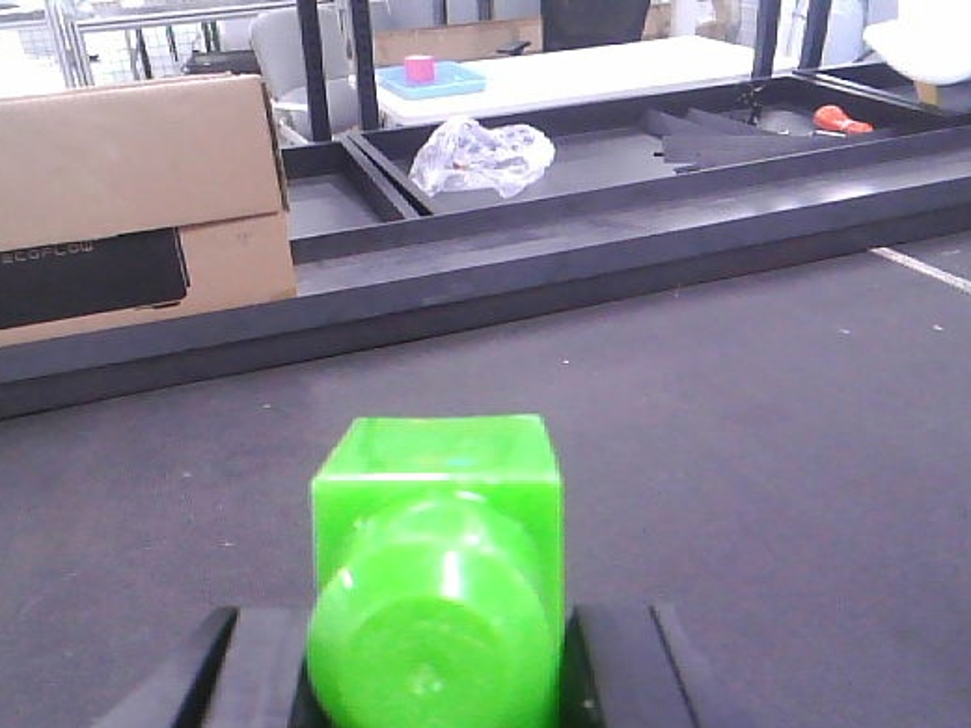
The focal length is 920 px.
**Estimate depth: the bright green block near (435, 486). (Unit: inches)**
4.3

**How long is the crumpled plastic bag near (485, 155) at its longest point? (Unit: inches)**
11.0

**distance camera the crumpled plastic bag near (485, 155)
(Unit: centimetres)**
184.3

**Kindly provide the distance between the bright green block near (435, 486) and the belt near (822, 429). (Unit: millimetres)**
802

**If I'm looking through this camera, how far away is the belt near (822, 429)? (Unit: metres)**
0.829

